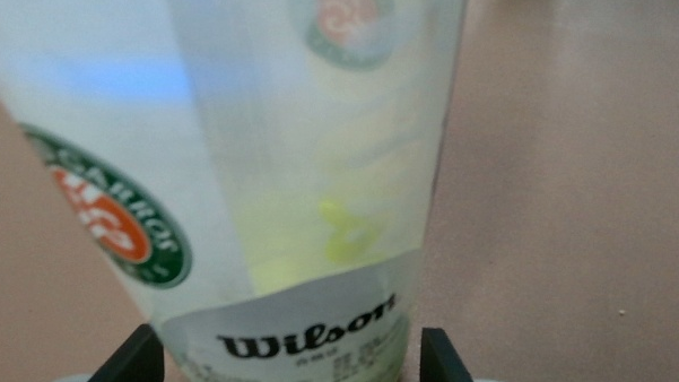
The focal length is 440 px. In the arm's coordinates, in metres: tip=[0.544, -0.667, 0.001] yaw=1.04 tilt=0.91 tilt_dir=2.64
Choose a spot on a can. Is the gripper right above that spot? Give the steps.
Can: at (296, 140)
Going straight down, the gripper lands at: (293, 355)
Gap right in the picture ≈ 0.013 m
Gap up in the picture ≈ -0.019 m, ignoring height (the point only appears above the landing spot because of the viewpoint)
Picture right, in the arm's axes = (cos(yaw), sin(yaw)) = (cos(1.04), sin(1.04)) = (0.506, 0.862)
Picture up, in the arm's axes = (-sin(yaw), cos(yaw)) = (-0.862, 0.506)
Move = gap right × picture right + gap up × picture up = 0.013 × (0.506, 0.862) + (-0.019) × (-0.862, 0.506) = (0.023, 0.002) m
New position = tip + move = (0.544, -0.667) + (0.023, 0.002) = (0.567, -0.665) m
Distance to move = √(0.023² + 0.002²) = 0.023 m
Lined up (within 0.02 m)? 0.023 ≥ 0.02, so no
